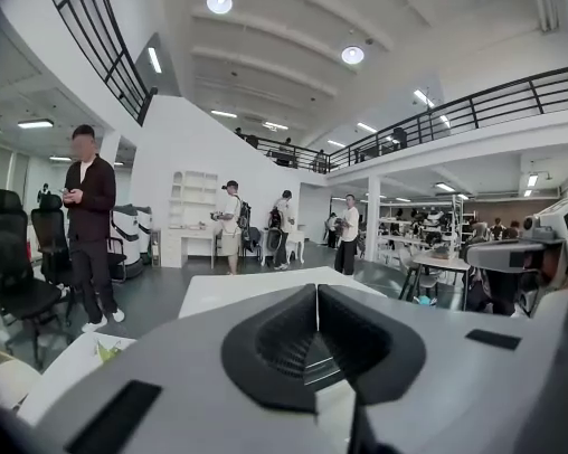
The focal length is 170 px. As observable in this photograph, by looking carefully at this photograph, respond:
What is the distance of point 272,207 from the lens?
401.1 cm

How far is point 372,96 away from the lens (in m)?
3.70

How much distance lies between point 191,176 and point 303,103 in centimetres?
546.5

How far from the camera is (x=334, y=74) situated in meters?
4.11

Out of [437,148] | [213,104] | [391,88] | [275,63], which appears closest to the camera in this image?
[437,148]

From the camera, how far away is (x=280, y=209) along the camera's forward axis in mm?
3274

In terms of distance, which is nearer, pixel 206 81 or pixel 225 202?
pixel 225 202

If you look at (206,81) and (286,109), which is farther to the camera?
(286,109)

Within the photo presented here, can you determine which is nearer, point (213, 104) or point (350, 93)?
point (350, 93)

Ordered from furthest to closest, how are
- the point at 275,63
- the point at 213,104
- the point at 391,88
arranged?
the point at 213,104, the point at 275,63, the point at 391,88

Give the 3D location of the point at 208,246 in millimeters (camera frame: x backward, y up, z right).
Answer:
(-3607, -441, -1634)

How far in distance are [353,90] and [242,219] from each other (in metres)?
5.63

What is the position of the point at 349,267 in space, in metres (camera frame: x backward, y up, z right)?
(-2.867, -0.762, 1.154)

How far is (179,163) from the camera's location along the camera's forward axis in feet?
10.12

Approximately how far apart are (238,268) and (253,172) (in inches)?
81.93

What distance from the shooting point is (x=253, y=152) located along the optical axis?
3.65 meters

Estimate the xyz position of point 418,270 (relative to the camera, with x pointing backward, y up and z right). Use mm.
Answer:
(-1469, -520, 1432)

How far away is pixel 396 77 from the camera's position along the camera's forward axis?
279.4 centimetres

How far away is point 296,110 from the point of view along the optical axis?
6.22m

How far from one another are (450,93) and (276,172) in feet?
14.42

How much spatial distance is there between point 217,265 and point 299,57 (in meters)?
6.19

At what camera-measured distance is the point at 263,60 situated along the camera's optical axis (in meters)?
3.92

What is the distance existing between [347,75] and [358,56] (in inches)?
90.64
